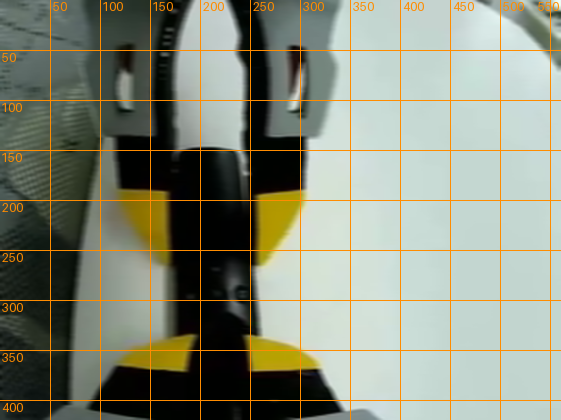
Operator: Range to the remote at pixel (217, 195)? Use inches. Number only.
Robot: 6.0
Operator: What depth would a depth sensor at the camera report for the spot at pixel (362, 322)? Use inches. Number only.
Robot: 6.1
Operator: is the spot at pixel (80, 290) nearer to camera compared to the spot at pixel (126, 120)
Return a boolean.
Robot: false
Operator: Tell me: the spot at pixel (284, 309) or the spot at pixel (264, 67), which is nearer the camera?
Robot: spot at pixel (264, 67)
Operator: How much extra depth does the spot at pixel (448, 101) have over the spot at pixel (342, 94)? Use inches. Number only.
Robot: 1.5
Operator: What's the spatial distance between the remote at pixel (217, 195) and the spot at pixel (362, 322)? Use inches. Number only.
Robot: 4.0
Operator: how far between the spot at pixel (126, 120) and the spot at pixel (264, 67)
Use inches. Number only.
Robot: 2.0
